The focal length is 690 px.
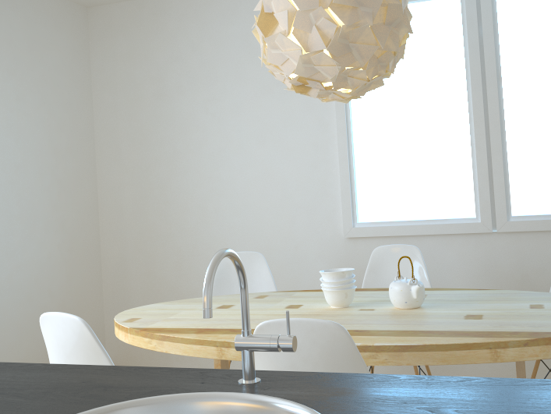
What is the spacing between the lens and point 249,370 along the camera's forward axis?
1090 millimetres

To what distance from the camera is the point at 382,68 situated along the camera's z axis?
266 cm

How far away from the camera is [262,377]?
111cm

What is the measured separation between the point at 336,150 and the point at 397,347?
247cm

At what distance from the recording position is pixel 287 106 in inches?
184

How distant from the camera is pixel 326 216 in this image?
461 centimetres

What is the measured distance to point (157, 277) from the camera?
5046 millimetres

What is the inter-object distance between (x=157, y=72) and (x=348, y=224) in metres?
1.79

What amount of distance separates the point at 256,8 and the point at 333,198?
6.58 ft

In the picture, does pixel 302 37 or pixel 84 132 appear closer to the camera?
pixel 302 37

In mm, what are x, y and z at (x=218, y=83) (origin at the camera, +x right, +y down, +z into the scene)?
(-401, -868, 4820)

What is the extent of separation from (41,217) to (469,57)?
2.94m

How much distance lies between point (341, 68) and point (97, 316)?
328 centimetres

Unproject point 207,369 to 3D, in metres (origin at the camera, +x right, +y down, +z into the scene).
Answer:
(-0.11, 0.27, 1.18)

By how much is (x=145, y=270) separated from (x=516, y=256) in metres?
2.56

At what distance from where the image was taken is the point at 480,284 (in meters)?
4.31

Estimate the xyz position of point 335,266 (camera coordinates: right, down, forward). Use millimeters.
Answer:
(397, 391, 4607)

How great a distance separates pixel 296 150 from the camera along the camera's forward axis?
4658mm

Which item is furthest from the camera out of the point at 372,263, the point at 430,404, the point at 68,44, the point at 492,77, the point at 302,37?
the point at 68,44

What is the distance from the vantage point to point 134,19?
5019mm

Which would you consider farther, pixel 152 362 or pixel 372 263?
pixel 152 362

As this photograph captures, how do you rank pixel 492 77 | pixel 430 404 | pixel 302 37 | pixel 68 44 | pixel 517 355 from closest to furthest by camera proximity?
pixel 430 404 < pixel 517 355 < pixel 302 37 < pixel 492 77 < pixel 68 44

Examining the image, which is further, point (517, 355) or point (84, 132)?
point (84, 132)
